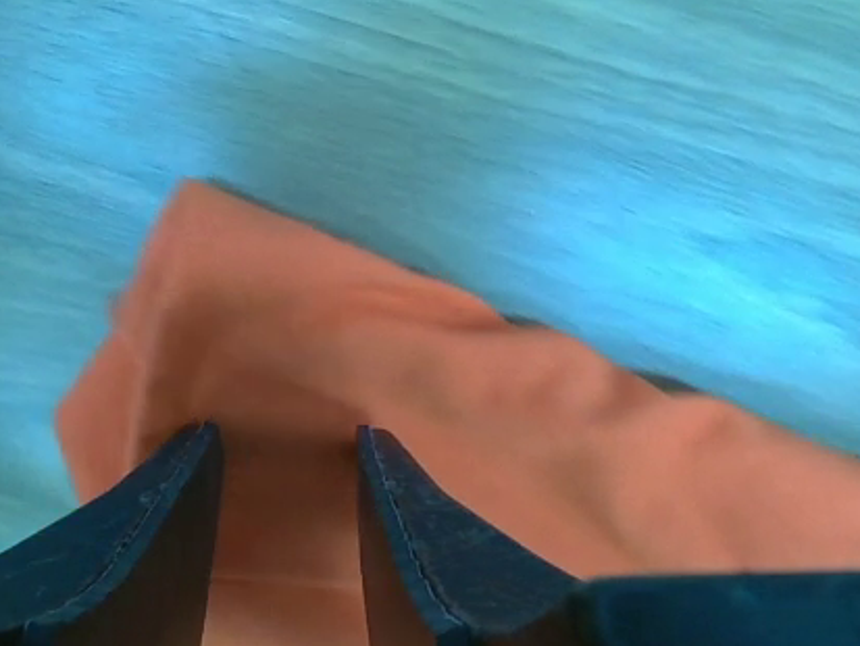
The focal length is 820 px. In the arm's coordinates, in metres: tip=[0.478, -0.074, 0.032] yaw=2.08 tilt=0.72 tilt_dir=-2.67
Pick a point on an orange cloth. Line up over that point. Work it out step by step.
Orange cloth: pixel (259, 326)
Spot straight below the gripper: (286, 432)
Gap right in the picture ≈ -0.004 m
Gap up in the picture ≈ 0.021 m
Picture right, in the arm's axes = (cos(yaw), sin(yaw)) = (cos(2.08), sin(2.08)) = (-0.487, 0.873)
Picture up, in the arm's axes = (-sin(yaw), cos(yaw)) = (-0.873, -0.487)
Move = gap right · picture right + gap up · picture up = -0.004 · (-0.487, 0.873) + 0.021 · (-0.873, -0.487) = (-0.016, -0.014) m
Goal = tip + move = (0.478, -0.074) + (-0.016, -0.014) = (0.462, -0.088) m
Length of the move = √((-0.016)² + (-0.014)²) = 0.021 m
Lined up to begin with (within 0.02 m)? 0.021 ≥ 0.02, so no
